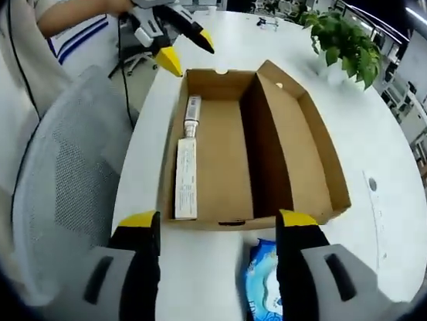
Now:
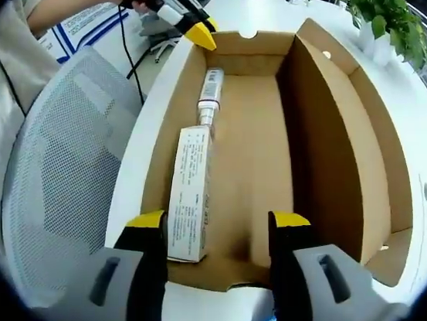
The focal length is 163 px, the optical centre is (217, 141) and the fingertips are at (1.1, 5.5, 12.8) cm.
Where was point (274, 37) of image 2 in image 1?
[240, 74]
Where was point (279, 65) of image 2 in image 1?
[242, 93]
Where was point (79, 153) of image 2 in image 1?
[85, 157]
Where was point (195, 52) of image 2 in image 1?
[183, 83]
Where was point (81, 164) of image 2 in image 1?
[87, 166]
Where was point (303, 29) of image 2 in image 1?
[262, 68]
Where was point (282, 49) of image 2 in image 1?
[245, 82]
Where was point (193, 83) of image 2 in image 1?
[182, 108]
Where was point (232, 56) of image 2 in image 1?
[207, 85]
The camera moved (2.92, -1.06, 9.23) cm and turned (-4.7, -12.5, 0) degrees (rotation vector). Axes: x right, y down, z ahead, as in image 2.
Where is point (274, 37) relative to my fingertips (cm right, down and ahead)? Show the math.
Match in image 1: (240, 74)
Lens distortion: too large to triangulate
Depth by eye ≈ 20.0 cm
Right of the camera ≈ 8.7 cm
Down from the camera ≈ -15.8 cm
Offset = (right, down, depth) − fingertips = (8.7, -15.8, 20.0) − (1.1, 5.5, 12.8) = (7.6, -21.3, 7.2) cm
Between the fingers? no
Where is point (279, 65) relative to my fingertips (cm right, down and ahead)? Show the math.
Match in image 1: (242, 93)
Lens distortion: too large to triangulate
Depth by eye ≈ 24.2 cm
Right of the camera ≈ 10.5 cm
Down from the camera ≈ -13.0 cm
Offset = (right, down, depth) − fingertips = (10.5, -13.0, 24.2) − (1.1, 5.5, 12.8) = (9.4, -18.5, 11.4) cm
Between the fingers? no
